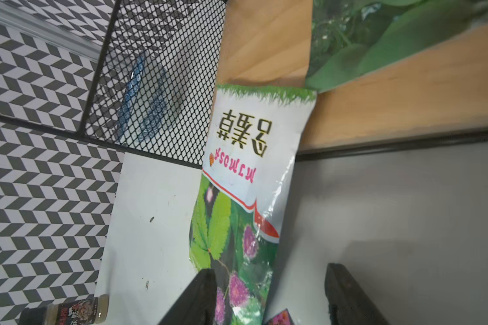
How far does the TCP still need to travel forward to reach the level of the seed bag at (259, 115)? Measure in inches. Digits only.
2.2
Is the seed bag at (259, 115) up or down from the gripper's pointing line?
up
